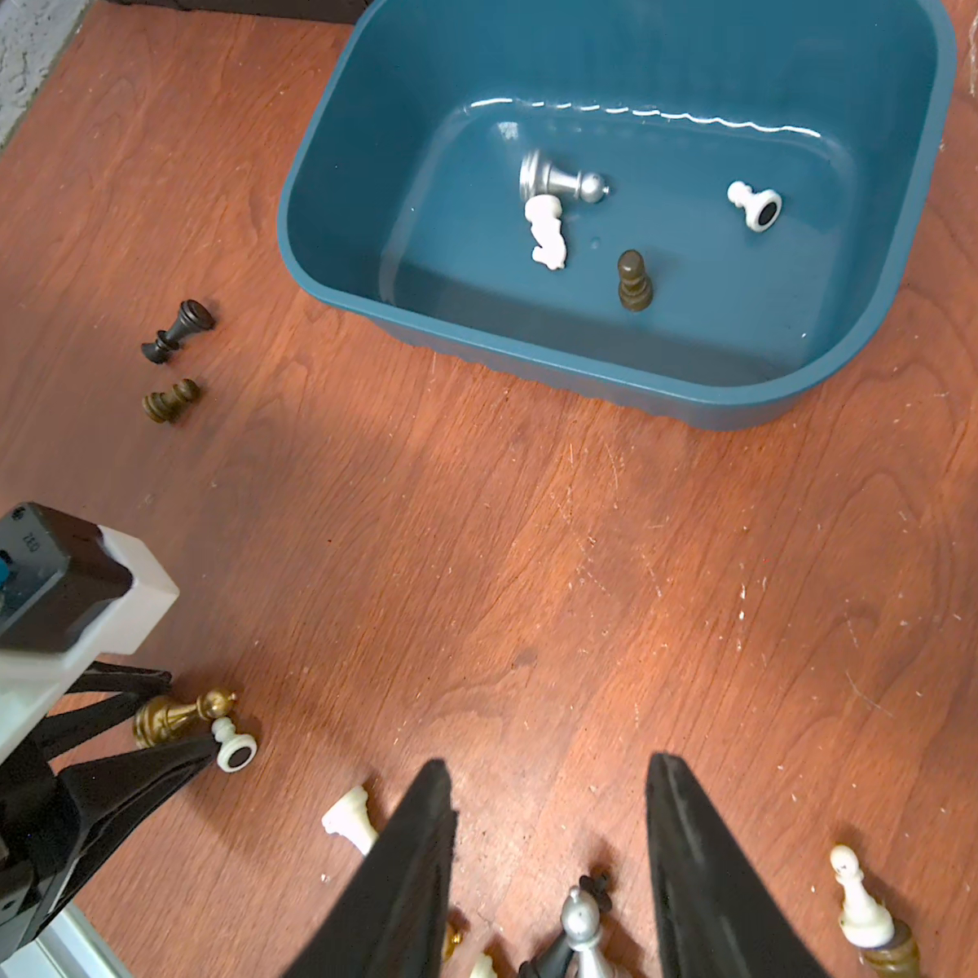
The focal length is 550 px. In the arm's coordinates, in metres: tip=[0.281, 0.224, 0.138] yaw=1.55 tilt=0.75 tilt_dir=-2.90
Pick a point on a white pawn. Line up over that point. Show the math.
White pawn: at (347, 820)
Where the gripper would land: (639, 706)
Error right in the picture ≈ -0.119 m
Error up in the picture ≈ -0.044 m
Picture right, in the arm's axes = (cos(yaw), sin(yaw)) = (cos(1.55), sin(1.55)) = (0.021, 1.000)
Picture up, in the arm's axes = (-sin(yaw), cos(yaw)) = (-1.000, 0.021)
Move = error right * picture right + error up * picture up = -0.119 * (0.021, 1.000) + (-0.044) * (-1.000, 0.021) = (0.042, -0.120) m
Goal = tip + move = (0.281, 0.224) + (0.042, -0.120) = (0.323, 0.104) m
Distance to move = sqrt(0.042^2 + (-0.120)^2) = 0.127 m
Already lined up (within 0.02 m)? 0.127 >= 0.02, so no
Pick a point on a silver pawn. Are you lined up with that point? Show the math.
Silver pawn: at (543, 178)
Where the gripper would land: (639, 706)
Error right in the picture ≈ -0.038 m
Error up in the picture ≈ 0.223 m
Picture right, in the arm's axes = (cos(yaw), sin(yaw)) = (cos(1.55), sin(1.55)) = (0.021, 1.000)
Picture up, in the arm's axes = (-sin(yaw), cos(yaw)) = (-1.000, 0.021)
Move = error right * picture right + error up * picture up = -0.038 * (0.021, 1.000) + 0.223 * (-1.000, 0.021) = (-0.224, -0.033) m
Goal = tip + move = (0.281, 0.224) + (-0.224, -0.033) = (0.057, 0.191) m
Distance to move = sqrt((-0.224)^2 + (-0.033)^2) = 0.226 m
Lined up (within 0.02 m)? 0.226 >= 0.02, so no
